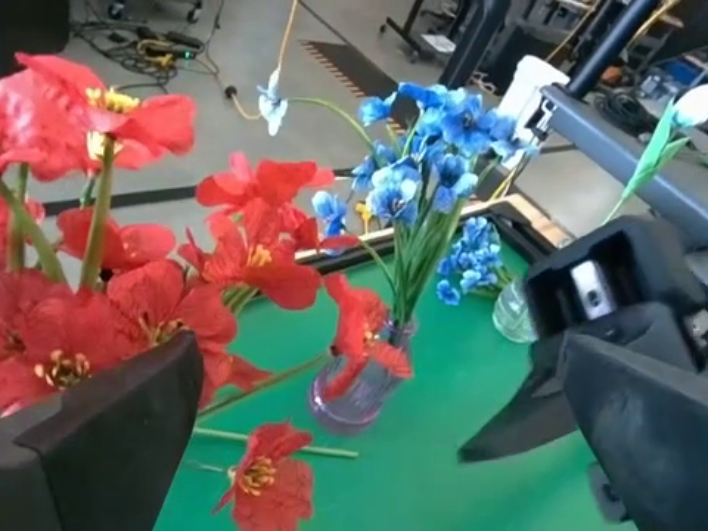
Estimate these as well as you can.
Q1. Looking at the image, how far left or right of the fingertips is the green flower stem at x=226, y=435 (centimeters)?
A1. 10.4 cm left

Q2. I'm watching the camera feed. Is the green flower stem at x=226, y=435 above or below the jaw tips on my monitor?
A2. below

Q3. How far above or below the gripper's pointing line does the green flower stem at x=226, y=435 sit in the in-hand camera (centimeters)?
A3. 19.7 cm down

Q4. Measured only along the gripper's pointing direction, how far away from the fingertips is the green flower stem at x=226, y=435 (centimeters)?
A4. 21.4 cm

